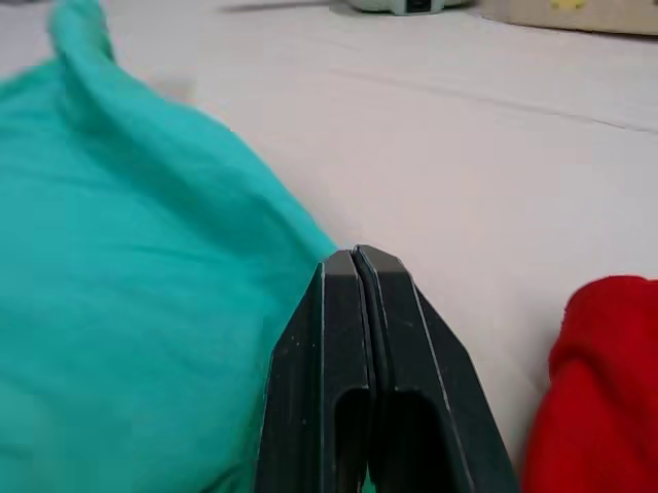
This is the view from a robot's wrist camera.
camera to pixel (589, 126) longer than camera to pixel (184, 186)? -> yes
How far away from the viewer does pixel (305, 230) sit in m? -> ~0.127 m
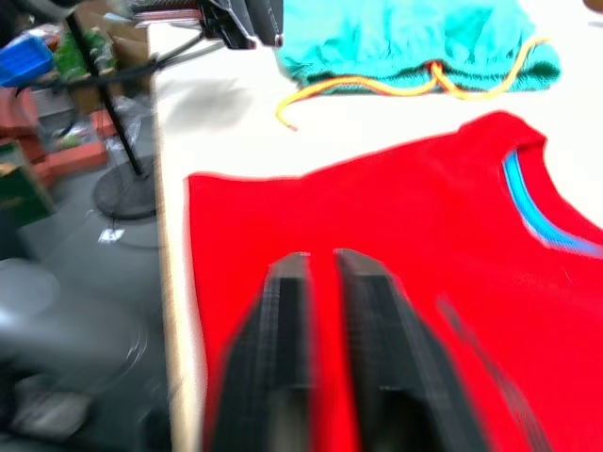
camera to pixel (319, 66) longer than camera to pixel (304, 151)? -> yes
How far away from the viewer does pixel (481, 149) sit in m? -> ~0.241 m
